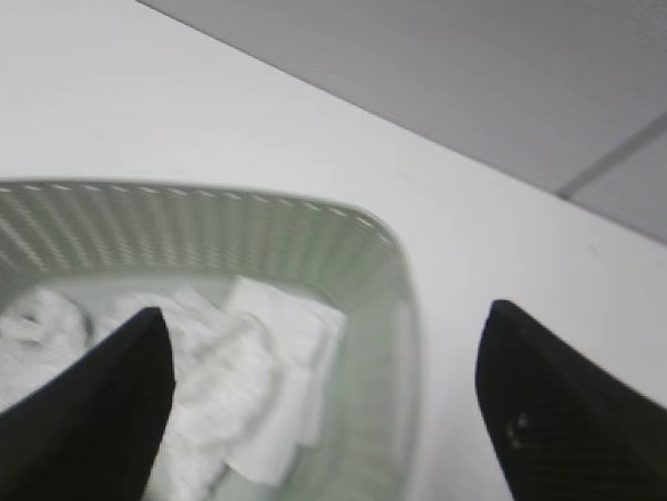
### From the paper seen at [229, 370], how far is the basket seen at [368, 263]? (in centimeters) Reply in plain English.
Around 9.0 cm, point to point.

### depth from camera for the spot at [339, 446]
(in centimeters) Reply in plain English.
Approximately 27.9 cm.

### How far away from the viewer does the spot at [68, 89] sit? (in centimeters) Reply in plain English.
About 32.4 cm from the camera.

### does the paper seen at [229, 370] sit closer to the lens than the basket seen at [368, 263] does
no

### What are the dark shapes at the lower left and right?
The gripper's fingers

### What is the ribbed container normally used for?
It is used for holding loose items or rubbish.

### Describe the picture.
A blurry view of a grey-green ribbed bin holding crumpled white tissues or paper on a white surface, with two black gripper fingers in the foreground.

